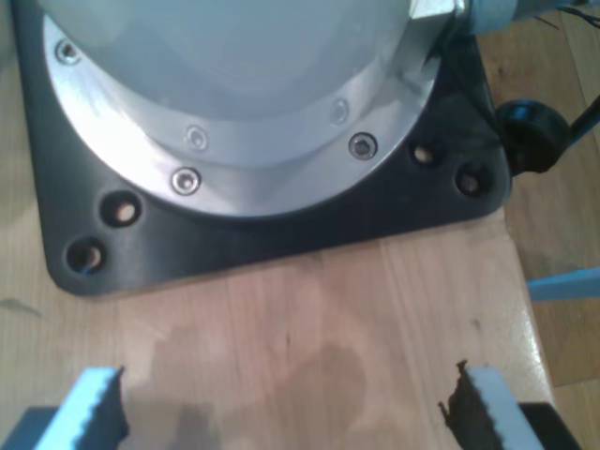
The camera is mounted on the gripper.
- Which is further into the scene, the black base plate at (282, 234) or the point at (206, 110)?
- The black base plate at (282, 234).
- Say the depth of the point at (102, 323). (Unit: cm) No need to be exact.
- About 18 centimetres.
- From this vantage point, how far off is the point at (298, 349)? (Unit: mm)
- About 178 millimetres.
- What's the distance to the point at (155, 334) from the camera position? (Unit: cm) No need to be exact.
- About 18 centimetres.
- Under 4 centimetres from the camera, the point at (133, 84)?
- No.
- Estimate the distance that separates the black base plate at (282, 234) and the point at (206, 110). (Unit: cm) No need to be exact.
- About 7 centimetres.
